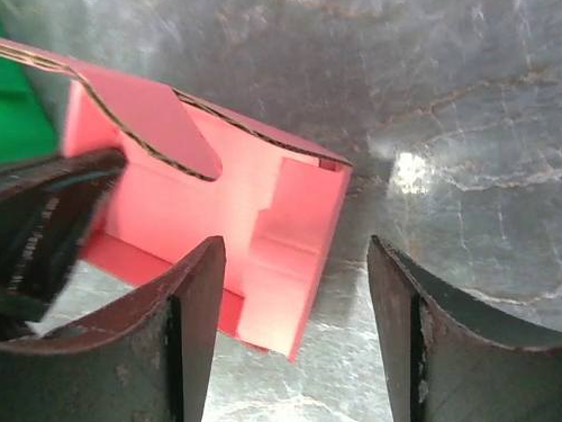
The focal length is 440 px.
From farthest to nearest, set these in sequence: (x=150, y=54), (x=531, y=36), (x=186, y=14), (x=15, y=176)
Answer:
1. (x=150, y=54)
2. (x=186, y=14)
3. (x=15, y=176)
4. (x=531, y=36)

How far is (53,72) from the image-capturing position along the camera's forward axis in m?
0.300

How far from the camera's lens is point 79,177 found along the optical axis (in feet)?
0.685

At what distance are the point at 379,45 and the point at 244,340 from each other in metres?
0.124

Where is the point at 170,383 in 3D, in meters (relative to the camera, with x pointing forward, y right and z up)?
(0.091, -0.022, -0.035)

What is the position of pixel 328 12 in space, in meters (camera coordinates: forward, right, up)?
(0.170, 0.019, 0.078)

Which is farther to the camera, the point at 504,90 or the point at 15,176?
the point at 15,176

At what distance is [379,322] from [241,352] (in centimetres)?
11.3

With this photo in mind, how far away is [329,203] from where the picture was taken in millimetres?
155

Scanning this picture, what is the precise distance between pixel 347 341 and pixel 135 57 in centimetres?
18.7

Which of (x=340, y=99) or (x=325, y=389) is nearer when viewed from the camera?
(x=340, y=99)

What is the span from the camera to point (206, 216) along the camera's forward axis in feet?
0.700

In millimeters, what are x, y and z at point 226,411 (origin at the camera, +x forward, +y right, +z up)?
(241, -29, -108)

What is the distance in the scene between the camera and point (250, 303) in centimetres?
17.1

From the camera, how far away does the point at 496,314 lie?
3.26 inches

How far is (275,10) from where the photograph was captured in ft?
0.606

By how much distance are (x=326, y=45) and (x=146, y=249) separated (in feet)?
0.438

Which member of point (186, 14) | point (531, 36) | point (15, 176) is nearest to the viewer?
point (531, 36)

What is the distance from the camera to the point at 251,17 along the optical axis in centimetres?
19.3

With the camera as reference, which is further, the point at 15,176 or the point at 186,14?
the point at 186,14

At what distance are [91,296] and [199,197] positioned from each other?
0.147 meters

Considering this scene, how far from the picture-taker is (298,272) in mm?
162

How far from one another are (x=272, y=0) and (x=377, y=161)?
84mm
